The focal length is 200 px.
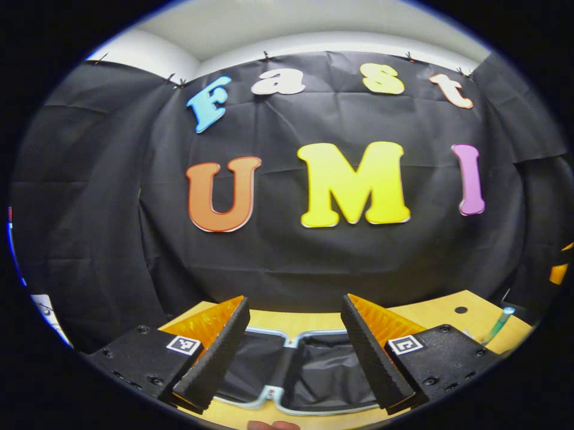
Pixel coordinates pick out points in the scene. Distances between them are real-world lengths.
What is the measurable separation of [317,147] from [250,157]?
238 millimetres

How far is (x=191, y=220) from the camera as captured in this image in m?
0.687

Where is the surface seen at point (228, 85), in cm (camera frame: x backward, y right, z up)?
(-73.7, -31.5, 75.2)

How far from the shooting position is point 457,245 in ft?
1.518

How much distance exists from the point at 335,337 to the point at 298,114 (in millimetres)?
804

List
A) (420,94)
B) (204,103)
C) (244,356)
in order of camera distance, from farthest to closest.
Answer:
(204,103) → (420,94) → (244,356)

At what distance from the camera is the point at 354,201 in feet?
1.824

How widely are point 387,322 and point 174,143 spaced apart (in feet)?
3.247

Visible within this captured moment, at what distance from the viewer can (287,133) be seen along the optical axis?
2.069ft

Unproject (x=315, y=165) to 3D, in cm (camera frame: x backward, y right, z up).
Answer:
(-59.4, 9.0, 18.3)

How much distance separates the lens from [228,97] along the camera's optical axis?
0.721 meters

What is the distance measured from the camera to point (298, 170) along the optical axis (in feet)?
1.992

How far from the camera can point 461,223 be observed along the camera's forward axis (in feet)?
1.514

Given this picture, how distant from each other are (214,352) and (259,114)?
81.0cm

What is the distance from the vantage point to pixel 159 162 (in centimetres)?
70.1

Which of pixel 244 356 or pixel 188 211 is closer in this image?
pixel 244 356

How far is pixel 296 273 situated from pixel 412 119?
775 mm

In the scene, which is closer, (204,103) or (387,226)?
(387,226)

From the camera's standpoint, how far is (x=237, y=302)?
0.442 feet

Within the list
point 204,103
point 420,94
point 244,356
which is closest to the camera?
point 244,356

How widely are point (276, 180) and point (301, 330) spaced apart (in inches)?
21.24

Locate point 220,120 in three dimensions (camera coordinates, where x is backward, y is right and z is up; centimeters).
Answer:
(-71.2, -30.0, 47.1)

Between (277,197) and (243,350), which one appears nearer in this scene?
(243,350)
